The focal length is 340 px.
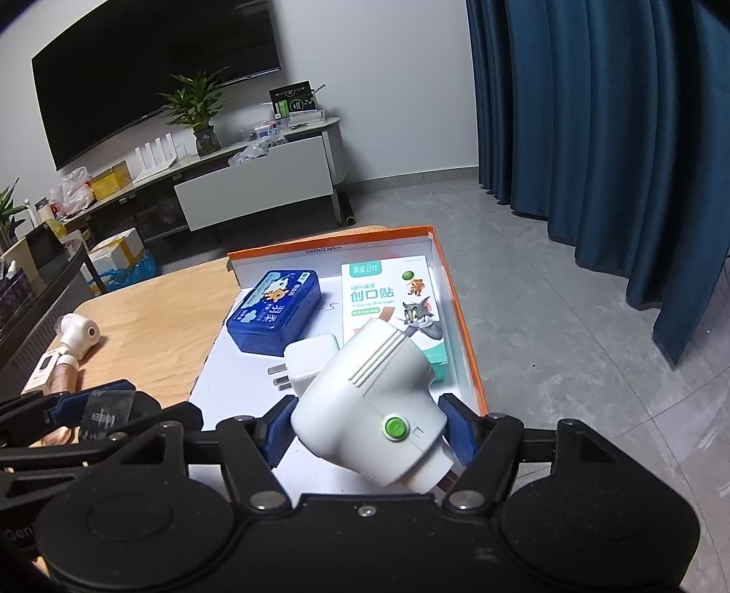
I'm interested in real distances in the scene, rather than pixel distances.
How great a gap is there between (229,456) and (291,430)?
0.050 metres

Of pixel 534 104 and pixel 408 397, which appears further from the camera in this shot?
pixel 534 104

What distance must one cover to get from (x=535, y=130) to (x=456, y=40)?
2.182ft

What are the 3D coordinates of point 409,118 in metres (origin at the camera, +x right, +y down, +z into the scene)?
(0.207, -0.998, 1.458)

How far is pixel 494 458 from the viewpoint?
71mm

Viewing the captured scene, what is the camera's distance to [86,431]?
0.397ft

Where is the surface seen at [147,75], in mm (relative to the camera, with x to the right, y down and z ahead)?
(-1038, -1163, 1035)

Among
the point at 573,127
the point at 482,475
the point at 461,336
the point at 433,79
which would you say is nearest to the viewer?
the point at 482,475

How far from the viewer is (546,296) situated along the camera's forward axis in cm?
89.1

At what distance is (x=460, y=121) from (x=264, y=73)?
3.208ft

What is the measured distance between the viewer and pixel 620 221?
804 millimetres

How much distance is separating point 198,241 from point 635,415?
186.5cm

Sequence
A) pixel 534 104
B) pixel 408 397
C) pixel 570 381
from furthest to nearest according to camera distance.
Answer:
pixel 534 104, pixel 570 381, pixel 408 397

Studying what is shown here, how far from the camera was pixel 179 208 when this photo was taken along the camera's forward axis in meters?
1.281

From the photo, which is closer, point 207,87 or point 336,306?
point 336,306

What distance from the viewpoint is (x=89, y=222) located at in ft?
3.852

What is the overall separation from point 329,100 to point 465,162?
30.38 inches

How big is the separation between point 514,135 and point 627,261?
0.658 meters

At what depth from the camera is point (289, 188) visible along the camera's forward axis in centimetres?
116.9

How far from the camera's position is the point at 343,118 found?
4.706 ft

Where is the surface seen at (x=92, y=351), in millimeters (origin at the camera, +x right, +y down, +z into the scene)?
(-364, 40, 345)

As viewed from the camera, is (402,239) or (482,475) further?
(402,239)

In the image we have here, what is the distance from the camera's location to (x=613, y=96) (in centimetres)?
58.5
